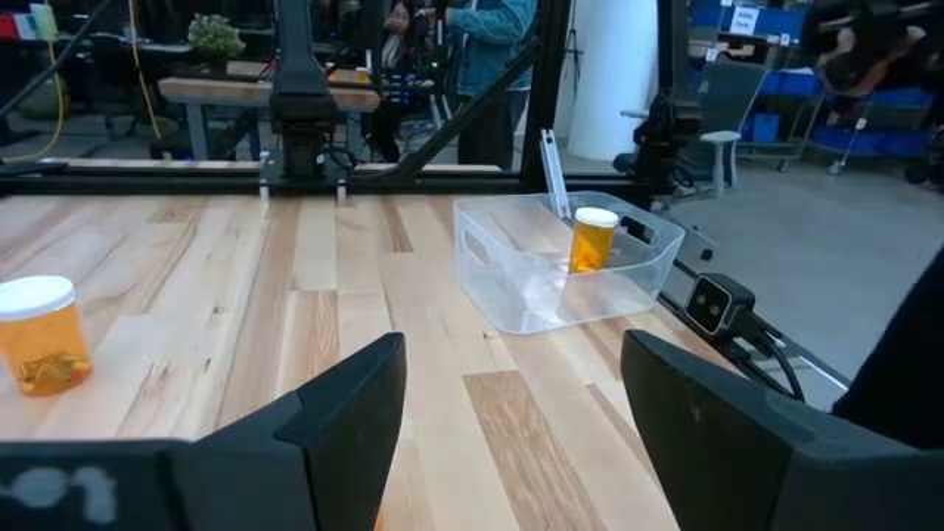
Q1. How far is the white cap seen at (34, 295) laterally from where the fingertips are?
A1. left 28.5 cm

Q2. my fingertips and the pill bottle seen at (44, 351), less than 50 cm apart? Answer yes or no.
A2. yes

Q3. How far does the hand have to reach forward to get level with the white cap seen at (34, 295)?
A3. 17.4 cm

